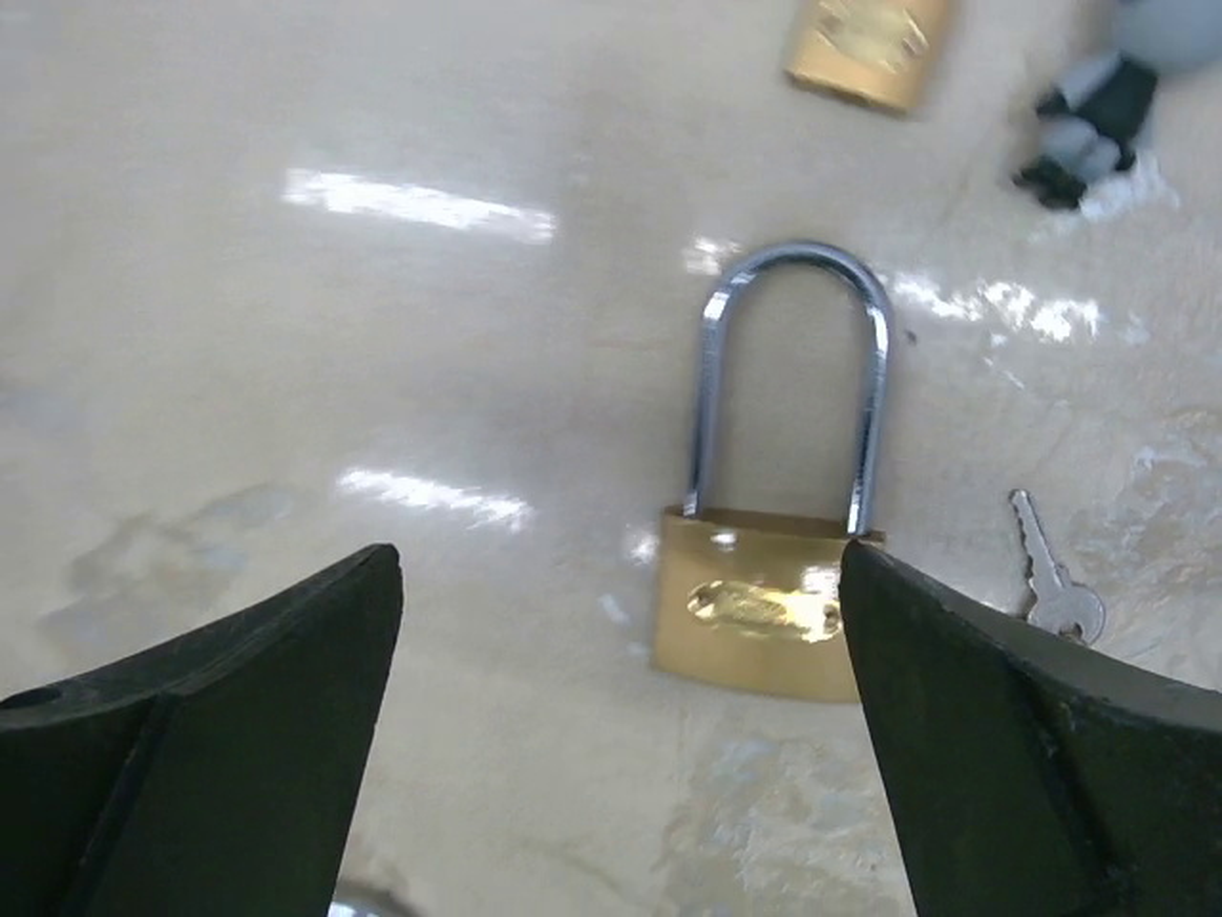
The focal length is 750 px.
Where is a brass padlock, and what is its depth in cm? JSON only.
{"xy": [749, 606], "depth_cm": 19.3}
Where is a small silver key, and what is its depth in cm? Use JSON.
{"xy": [1066, 610], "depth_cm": 19.1}
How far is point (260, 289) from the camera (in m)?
0.212
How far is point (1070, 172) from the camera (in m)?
0.160
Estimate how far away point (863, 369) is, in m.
0.187
